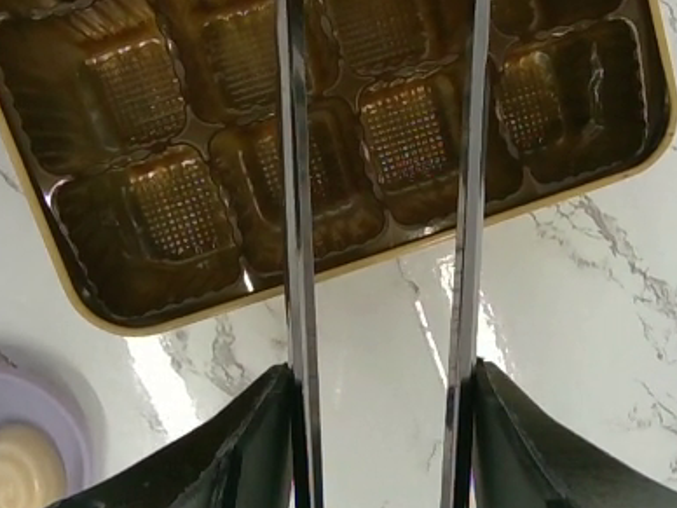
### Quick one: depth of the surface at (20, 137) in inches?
Close to 7.3 in.

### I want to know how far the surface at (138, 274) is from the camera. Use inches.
It's roughly 8.7 in from the lens.

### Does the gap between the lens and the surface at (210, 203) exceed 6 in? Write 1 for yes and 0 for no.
1

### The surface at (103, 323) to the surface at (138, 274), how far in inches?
Around 1.3 in.

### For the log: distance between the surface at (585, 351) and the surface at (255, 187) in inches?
I get 5.5 in.

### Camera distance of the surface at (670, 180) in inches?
Depth: 10.1 in.

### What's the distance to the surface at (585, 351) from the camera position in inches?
I'd say 10.3 in.

